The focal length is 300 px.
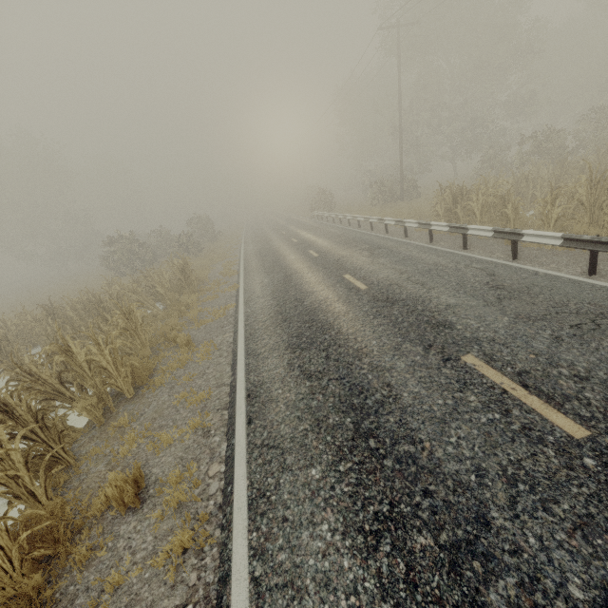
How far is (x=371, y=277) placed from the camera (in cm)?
925

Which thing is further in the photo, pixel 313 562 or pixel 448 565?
pixel 313 562

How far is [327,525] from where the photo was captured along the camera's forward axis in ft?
9.74

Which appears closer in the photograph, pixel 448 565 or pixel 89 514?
pixel 448 565

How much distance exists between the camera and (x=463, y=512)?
8.96 feet

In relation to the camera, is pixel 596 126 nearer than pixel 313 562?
No

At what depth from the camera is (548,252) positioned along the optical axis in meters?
8.45

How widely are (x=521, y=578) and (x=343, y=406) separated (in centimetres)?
247

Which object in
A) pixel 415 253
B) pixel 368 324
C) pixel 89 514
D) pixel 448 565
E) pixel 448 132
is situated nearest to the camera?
pixel 448 565

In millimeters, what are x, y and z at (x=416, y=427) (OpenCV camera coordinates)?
(1373, 1513, 3709)

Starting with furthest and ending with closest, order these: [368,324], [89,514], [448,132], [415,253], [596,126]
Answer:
1. [448,132]
2. [596,126]
3. [415,253]
4. [368,324]
5. [89,514]

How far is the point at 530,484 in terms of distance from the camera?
2793mm

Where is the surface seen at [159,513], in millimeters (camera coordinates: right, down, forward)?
(-1812, 2620, 3803)

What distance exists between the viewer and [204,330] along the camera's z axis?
9500 millimetres

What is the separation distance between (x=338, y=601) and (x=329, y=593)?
10cm

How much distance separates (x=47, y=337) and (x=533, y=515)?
1399cm

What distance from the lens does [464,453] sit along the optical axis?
3.24m

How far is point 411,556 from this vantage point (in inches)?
100

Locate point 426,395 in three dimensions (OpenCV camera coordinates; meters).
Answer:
(1.67, 1.25, 4.16)

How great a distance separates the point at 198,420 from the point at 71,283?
32.4 metres

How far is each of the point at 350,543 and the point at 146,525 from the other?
2.57 meters

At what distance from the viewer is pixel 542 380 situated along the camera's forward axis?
12.8ft
